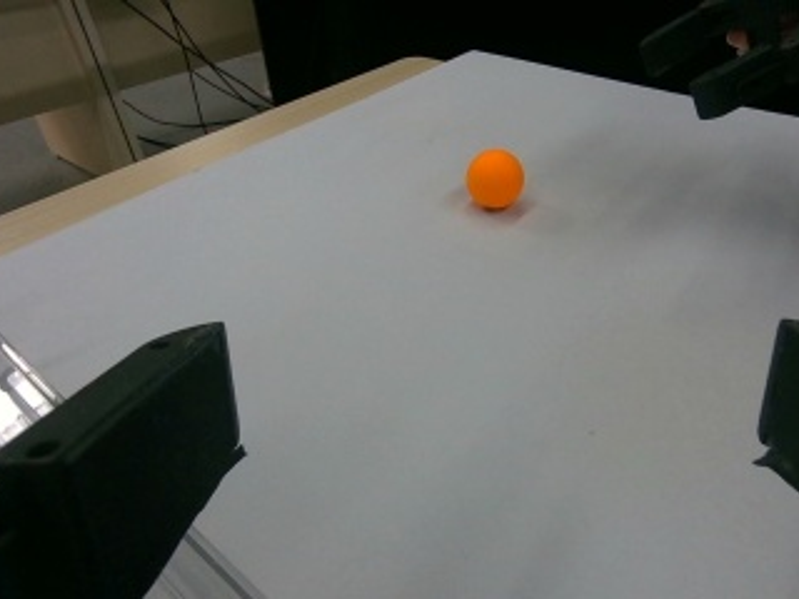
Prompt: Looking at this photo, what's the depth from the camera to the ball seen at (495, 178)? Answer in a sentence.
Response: The ball seen at (495, 178) lies at roughly 366 mm from the camera.

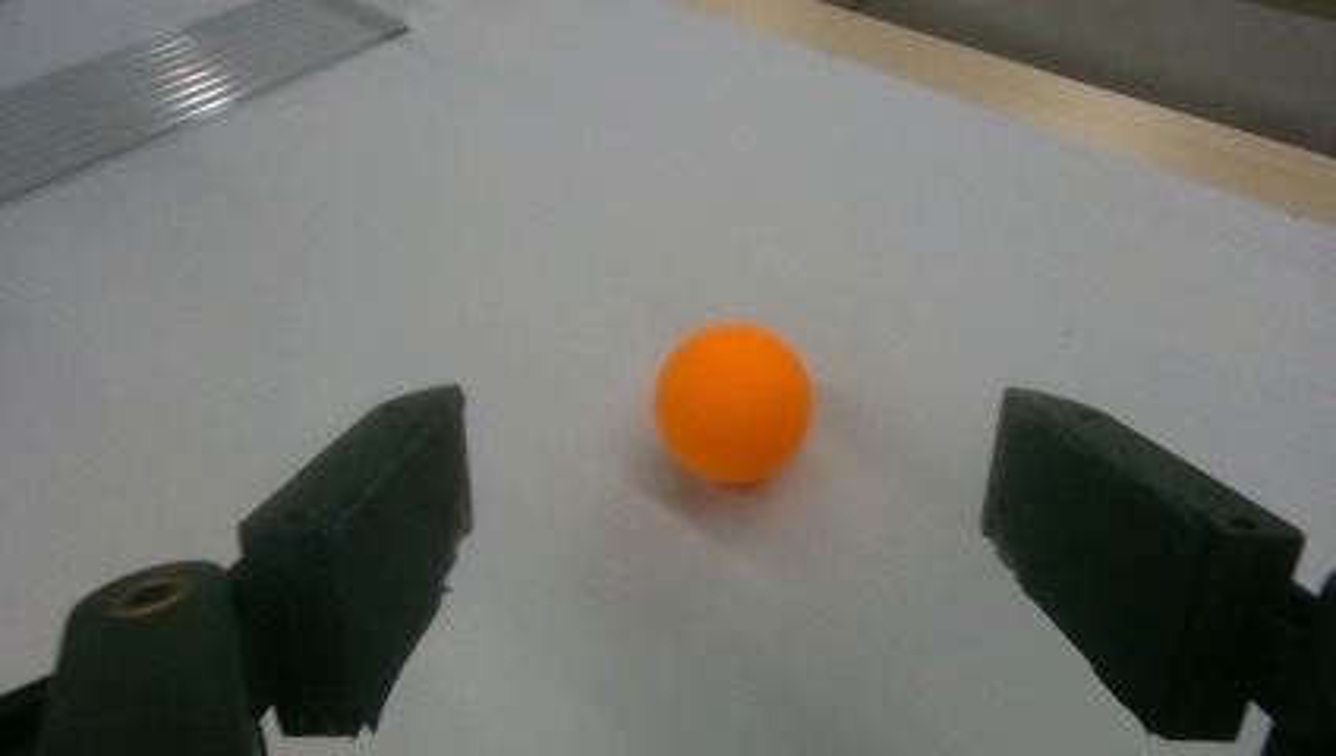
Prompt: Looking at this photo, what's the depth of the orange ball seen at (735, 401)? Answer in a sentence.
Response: The orange ball seen at (735, 401) lies at roughly 163 mm from the camera.

